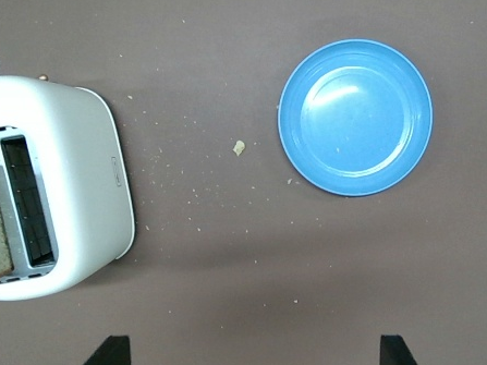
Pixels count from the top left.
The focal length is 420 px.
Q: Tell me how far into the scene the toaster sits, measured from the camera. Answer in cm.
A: 40.3 centimetres
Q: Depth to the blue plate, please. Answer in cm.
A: 55.3 centimetres
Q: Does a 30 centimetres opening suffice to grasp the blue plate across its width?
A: Yes
